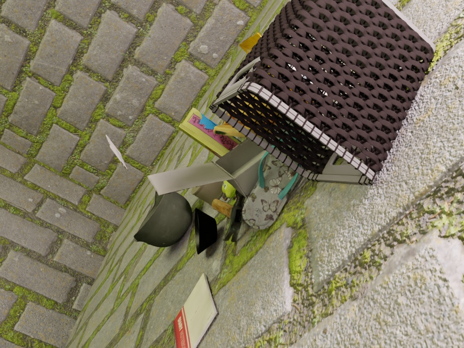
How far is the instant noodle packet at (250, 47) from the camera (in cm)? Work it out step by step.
Edges: (235, 75), (328, 95)
Real size across the line of sight ~ 23.0 cm
Size in the image = sqrt((328 - 235)**2 + (95 - 75)**2) = 95 px
Focal length ~ 440 px
Distance = focal length * real size / size in the image = 440 * 23.0 / 95 = 106.5 cm
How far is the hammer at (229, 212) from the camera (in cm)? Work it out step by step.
Edges: (237, 196), (236, 240)
Real size across the line of sight ~ 11.6 cm
Size in the image = sqrt((237 - 236)**2 + (240 - 196)**2) = 44 px
Distance = focal length * real size / size in the image = 440 * 11.6 / 44 = 116.0 cm
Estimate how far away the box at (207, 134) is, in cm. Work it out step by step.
Edges: (185, 116), (230, 150)
Real size across the line of sight ~ 16.9 cm
Size in the image = sqrt((230 - 185)**2 + (150 - 116)**2) = 56 px
Distance = focal length * real size / size in the image = 440 * 16.9 / 56 = 132.8 cm
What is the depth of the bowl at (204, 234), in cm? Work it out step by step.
Edges: (196, 208), (200, 253)
Real size across the line of sight ~ 12.1 cm
Size in the image = sqrt((200 - 196)**2 + (253 - 208)**2) = 45 px
Distance = focal length * real size / size in the image = 440 * 12.1 / 45 = 118.3 cm
